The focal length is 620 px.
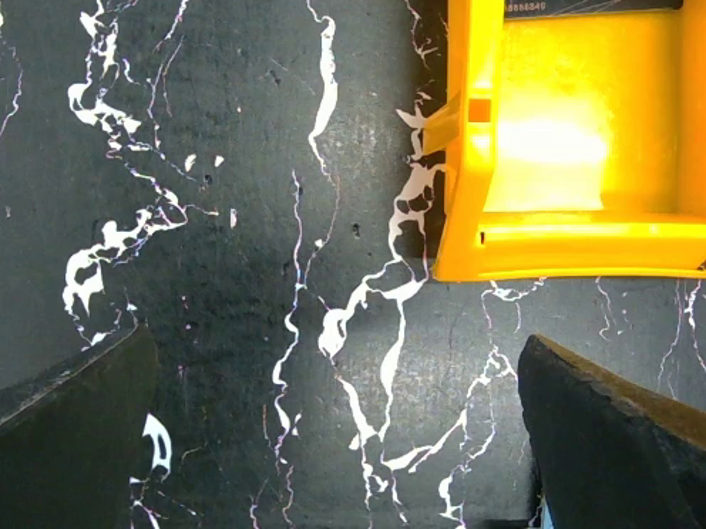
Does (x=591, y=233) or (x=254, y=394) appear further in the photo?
(x=254, y=394)

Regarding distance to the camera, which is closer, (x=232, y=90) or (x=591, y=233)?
(x=591, y=233)

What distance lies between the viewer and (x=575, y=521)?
114 millimetres

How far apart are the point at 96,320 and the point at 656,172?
0.804ft

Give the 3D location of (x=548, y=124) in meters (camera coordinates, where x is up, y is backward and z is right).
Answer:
(0.059, -0.260, 0.082)

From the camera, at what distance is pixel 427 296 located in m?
0.26

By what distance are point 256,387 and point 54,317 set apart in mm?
89

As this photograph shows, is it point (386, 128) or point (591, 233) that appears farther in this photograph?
point (386, 128)

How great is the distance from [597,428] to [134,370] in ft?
0.32

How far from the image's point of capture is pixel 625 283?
269mm

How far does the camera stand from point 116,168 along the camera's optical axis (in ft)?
0.82

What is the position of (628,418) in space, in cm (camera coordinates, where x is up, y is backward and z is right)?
(-2.3, -9.3, 4.2)

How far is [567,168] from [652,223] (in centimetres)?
5.1

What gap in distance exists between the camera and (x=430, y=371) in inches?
10.47

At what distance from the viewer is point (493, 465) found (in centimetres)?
27.0

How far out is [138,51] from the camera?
248 millimetres

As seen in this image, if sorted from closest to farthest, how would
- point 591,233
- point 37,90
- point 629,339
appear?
point 591,233, point 37,90, point 629,339

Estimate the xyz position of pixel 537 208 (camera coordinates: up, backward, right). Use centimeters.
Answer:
(2.4, -26.1, 7.8)

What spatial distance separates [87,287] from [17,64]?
0.09 m

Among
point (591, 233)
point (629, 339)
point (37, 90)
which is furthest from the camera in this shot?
point (629, 339)

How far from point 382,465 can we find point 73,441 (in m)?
0.18

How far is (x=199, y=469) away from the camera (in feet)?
0.86

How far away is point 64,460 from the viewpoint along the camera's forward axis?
0.340 feet
